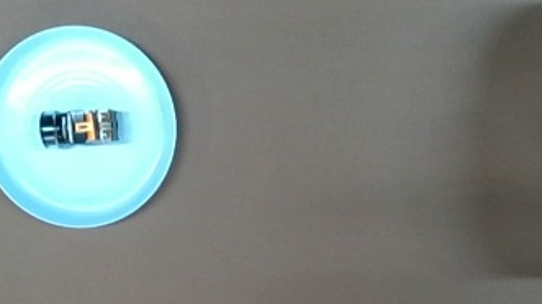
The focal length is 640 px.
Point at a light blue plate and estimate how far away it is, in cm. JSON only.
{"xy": [71, 67], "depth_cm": 58.9}
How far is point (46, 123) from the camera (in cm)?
57.9
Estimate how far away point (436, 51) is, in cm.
58.2
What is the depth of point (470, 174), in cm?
60.2
